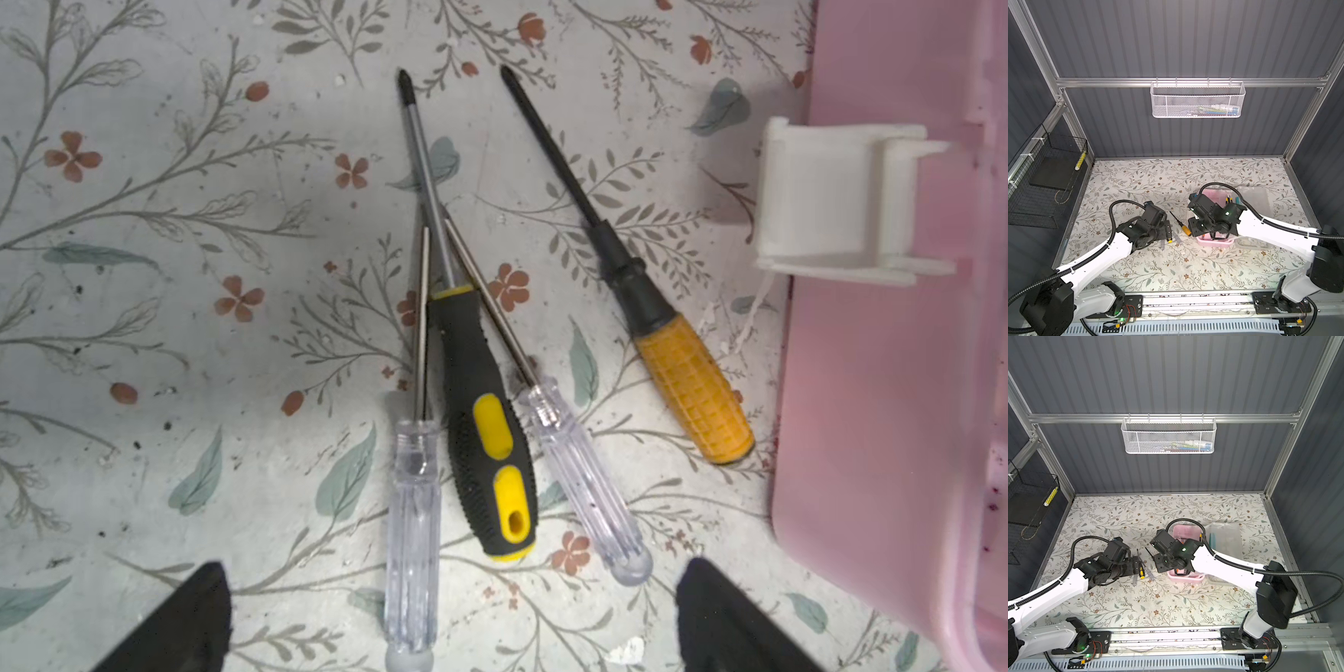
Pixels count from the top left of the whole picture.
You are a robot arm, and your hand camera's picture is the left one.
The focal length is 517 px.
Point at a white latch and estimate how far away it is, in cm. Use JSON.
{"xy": [832, 202], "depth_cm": 17.4}
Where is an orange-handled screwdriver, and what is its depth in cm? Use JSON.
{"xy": [691, 393], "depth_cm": 18.8}
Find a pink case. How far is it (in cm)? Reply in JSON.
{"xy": [870, 431], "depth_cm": 17.8}
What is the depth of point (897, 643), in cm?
23.2
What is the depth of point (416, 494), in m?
0.17
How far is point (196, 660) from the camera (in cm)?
8.2
